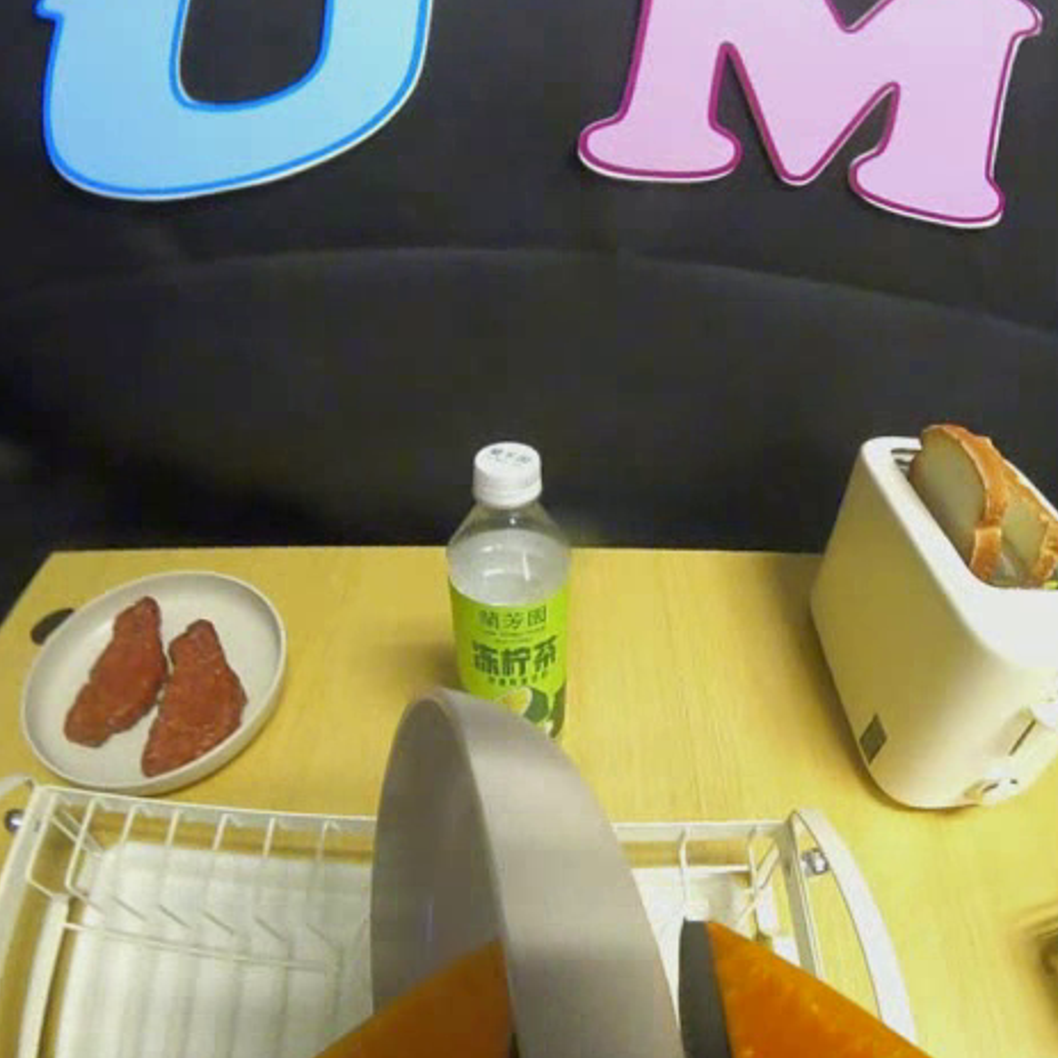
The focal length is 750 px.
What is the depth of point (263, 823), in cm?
31.5
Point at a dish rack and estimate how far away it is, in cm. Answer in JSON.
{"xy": [174, 935], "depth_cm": 30.9}
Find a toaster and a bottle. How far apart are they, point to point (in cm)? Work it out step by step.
Toaster: at (976, 661), depth ≈ 33.9 cm
Bottle: at (510, 547), depth ≈ 33.6 cm
Offset in the image plane ≈ 23.1 cm
Depth offset = 33.9 − 33.6 = 0.3 cm
Straight-line distance = √(offset in the image plane² + depth offset²) = √(23.1² + 0.3²) = 23.1 cm
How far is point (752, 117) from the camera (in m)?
0.39
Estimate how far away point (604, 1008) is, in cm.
9.6
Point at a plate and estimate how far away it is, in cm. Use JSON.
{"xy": [215, 597], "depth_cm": 49.3}
